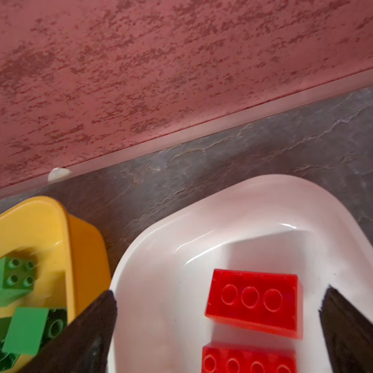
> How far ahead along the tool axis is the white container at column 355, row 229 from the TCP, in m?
About 0.039 m.
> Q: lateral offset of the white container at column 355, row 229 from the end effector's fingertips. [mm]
About 79 mm to the right.
